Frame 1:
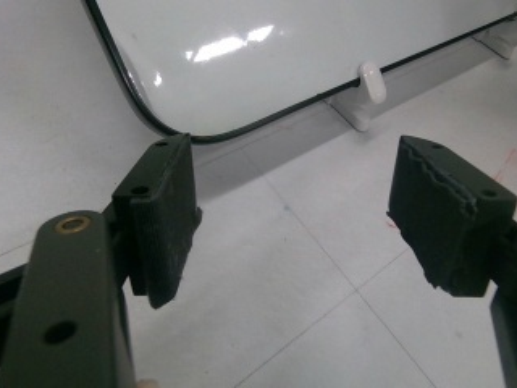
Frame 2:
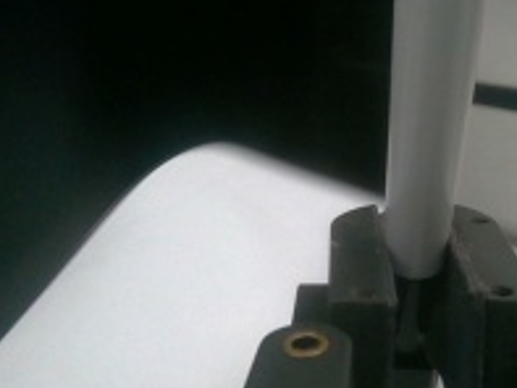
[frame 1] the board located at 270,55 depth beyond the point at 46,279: 9 cm
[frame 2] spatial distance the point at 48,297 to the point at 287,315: 10 cm
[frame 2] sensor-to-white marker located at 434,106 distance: 8 cm
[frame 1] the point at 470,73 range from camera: 26 cm
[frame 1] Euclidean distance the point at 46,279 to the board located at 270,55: 13 cm
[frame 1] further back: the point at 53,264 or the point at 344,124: The point at 344,124
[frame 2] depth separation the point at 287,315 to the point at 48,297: 5 cm
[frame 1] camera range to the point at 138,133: 18 cm
